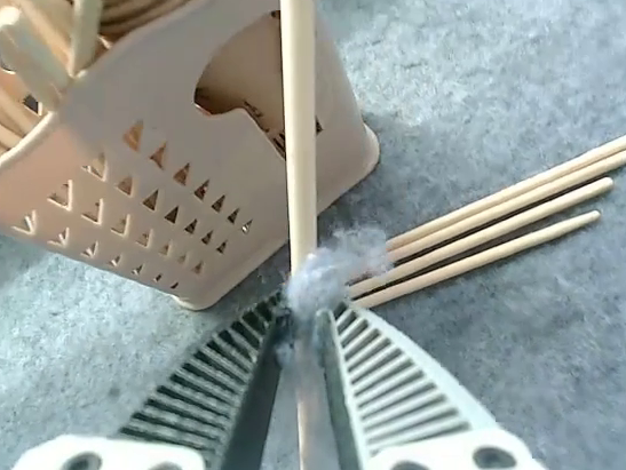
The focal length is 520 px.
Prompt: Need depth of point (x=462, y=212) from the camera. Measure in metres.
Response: about 0.259 metres

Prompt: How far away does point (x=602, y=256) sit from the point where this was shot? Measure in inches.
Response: about 9.3 inches

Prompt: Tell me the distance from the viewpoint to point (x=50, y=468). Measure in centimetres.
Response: about 7.3 centimetres

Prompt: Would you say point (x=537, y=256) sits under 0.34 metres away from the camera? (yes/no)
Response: yes

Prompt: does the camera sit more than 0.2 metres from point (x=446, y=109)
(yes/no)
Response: yes

